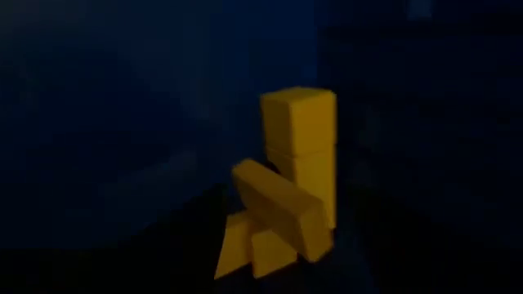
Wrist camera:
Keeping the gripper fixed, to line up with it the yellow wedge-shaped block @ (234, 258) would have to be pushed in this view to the right.
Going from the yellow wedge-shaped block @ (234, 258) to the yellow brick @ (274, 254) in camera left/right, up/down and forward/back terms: 22 mm right, 0 mm up and 5 mm forward.
